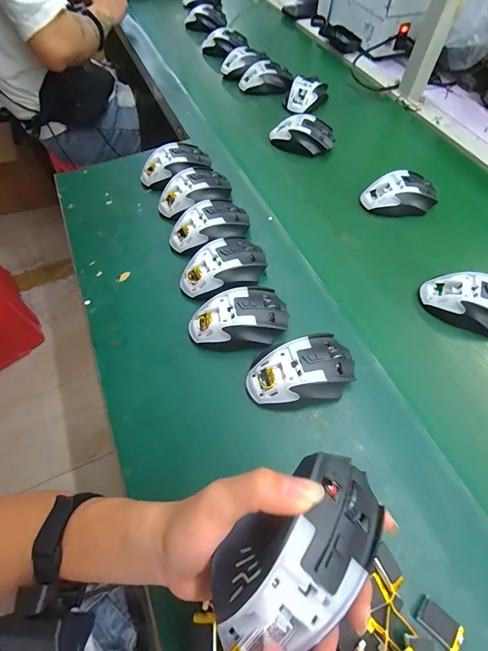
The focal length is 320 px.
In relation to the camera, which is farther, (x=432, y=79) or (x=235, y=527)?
(x=432, y=79)

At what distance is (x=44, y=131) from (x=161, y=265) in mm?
801

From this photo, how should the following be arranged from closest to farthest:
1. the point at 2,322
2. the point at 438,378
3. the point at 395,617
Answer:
1. the point at 395,617
2. the point at 438,378
3. the point at 2,322

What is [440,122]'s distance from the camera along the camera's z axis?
25.00 inches

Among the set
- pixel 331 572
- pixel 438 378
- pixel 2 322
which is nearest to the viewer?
pixel 331 572

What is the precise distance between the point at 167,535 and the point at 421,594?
23.1 cm

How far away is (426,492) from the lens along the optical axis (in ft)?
1.000

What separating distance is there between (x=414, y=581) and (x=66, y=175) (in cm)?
71.8

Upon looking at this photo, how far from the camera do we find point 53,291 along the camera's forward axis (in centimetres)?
140.5

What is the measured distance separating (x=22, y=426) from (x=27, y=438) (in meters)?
0.049

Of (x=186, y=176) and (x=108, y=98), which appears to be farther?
(x=108, y=98)

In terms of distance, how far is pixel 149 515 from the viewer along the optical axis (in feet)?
0.700

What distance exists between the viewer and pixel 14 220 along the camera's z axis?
1609 mm

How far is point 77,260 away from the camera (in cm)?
46.3

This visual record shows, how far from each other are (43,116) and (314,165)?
0.788 meters

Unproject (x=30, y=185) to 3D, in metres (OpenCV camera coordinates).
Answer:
(-0.993, -0.656, 1.501)

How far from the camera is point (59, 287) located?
1411mm

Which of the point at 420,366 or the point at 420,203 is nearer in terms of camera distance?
the point at 420,366

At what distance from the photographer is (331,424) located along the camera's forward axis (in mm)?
339

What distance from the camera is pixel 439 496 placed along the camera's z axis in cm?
30.3

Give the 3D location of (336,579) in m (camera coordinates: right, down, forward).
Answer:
(0.048, 0.131, 0.166)

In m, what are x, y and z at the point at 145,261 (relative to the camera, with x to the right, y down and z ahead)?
(-0.140, -0.092, 0.461)

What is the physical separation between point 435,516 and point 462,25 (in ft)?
2.670
